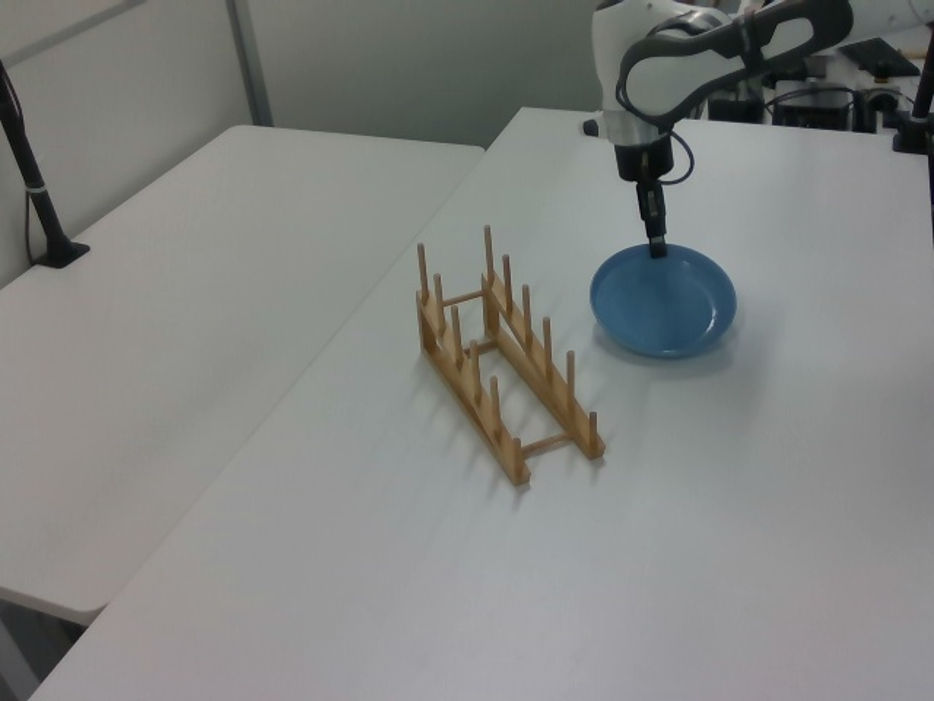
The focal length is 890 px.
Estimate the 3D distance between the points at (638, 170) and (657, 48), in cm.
21.4
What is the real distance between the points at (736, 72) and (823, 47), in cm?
9.0
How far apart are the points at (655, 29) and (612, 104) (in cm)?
10.6
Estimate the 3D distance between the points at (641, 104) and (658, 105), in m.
0.021
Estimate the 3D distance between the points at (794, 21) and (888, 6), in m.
0.089
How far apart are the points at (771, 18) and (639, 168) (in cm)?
29.3
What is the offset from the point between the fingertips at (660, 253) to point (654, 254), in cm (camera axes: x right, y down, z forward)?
-1.0, 0.3, -0.9
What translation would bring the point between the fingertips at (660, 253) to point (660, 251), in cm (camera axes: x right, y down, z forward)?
-0.4, 0.0, -1.8
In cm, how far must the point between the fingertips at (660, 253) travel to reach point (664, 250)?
2.1
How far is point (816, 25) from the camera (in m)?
0.908
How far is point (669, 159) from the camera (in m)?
1.190
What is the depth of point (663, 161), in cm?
118.4
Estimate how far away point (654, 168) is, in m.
1.184
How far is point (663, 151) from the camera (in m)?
1.179
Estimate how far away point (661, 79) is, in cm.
99.9
